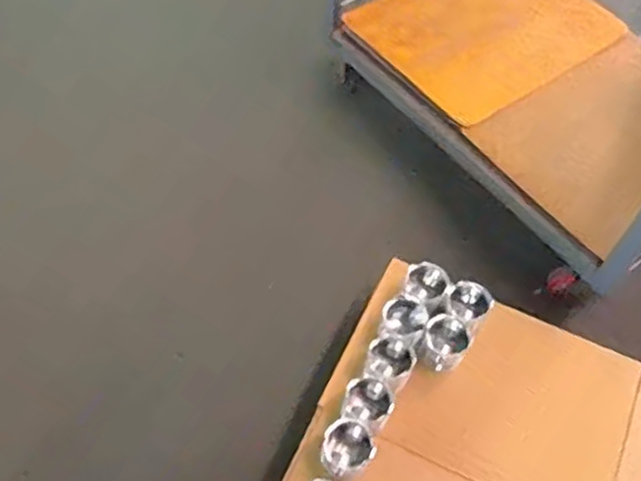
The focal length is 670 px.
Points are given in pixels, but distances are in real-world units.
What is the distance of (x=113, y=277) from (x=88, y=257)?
237 mm

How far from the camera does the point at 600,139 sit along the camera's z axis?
1.757 metres

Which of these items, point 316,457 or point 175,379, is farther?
point 175,379

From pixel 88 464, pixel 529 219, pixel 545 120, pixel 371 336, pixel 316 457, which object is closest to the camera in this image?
pixel 316 457

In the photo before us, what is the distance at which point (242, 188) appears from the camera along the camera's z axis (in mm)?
2359

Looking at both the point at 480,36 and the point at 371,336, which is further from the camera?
the point at 480,36

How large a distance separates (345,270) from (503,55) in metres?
0.855

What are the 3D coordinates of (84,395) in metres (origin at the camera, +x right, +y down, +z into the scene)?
(-0.735, 0.481, 2.107)

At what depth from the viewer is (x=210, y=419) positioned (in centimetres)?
218.1

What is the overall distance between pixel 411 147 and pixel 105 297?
3.615 ft

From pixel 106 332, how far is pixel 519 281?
1318 millimetres

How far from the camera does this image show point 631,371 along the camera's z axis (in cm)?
144.1

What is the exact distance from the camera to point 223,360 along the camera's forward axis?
7.174ft

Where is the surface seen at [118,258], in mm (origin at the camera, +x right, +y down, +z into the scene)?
(-729, 65, 2443)

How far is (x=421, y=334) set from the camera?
1.392 m

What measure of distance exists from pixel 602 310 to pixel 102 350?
5.055ft

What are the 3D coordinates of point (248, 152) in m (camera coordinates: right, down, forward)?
(-0.251, -0.309, 2.352)

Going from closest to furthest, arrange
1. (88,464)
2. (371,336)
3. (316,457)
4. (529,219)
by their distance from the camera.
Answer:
(316,457) < (371,336) < (529,219) < (88,464)

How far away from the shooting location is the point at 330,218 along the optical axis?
2.291m

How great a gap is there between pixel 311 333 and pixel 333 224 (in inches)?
15.05

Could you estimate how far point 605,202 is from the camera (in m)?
1.623

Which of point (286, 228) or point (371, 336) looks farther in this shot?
point (286, 228)

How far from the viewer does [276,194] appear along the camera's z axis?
7.715ft
